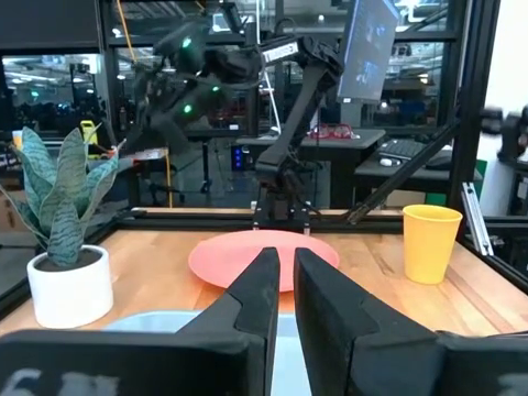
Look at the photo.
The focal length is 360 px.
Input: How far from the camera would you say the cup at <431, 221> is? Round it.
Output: Estimated at 51 cm.
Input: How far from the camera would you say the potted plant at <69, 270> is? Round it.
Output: Estimated at 45 cm.
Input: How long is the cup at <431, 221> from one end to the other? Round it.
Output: Around 13 cm, longest side.
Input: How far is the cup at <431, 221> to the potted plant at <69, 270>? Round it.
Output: Roughly 50 cm in a straight line.
